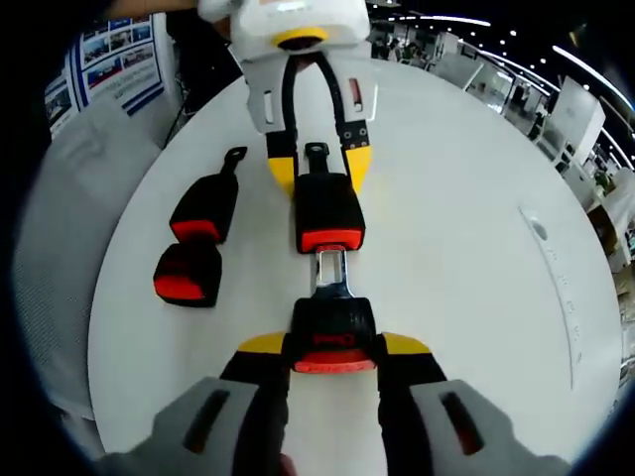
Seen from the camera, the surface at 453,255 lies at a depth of 16.6 cm.
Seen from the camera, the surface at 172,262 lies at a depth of 12.3 cm.
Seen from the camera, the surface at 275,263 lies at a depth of 15.9 cm.
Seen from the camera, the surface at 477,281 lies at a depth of 15.1 cm.
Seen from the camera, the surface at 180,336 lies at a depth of 12.0 cm.
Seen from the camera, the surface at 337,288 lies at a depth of 14.0 cm.
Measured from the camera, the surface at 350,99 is 13.0 cm away.
